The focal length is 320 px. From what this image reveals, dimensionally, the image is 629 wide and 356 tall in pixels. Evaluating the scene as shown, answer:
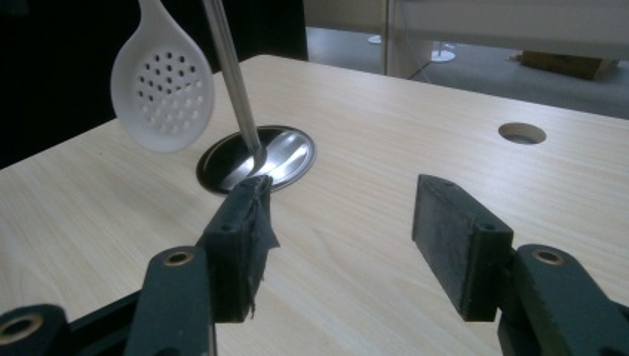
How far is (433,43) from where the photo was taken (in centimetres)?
219.4

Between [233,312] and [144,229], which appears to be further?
[144,229]

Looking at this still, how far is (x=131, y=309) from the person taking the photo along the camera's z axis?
0.207 ft

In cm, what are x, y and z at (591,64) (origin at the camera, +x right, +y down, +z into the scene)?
(149.2, -61.0, 172.4)

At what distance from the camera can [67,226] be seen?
33.8 centimetres

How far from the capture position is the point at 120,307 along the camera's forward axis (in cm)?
6.2

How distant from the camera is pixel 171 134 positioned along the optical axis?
0.941ft

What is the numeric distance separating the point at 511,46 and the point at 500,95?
389 mm

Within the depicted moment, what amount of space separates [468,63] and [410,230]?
218.5 centimetres

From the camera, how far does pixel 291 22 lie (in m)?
1.369

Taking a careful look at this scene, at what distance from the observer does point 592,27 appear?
118.2 centimetres

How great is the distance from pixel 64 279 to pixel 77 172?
18.7cm

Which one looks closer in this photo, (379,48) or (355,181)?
(355,181)

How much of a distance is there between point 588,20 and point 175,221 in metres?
1.564

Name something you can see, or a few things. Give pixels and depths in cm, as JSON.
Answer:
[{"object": "spoon", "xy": [163, 89], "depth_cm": 28.2}]

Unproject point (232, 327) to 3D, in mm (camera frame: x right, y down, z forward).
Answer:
(-59, 108, 233)

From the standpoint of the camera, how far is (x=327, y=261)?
0.266 metres
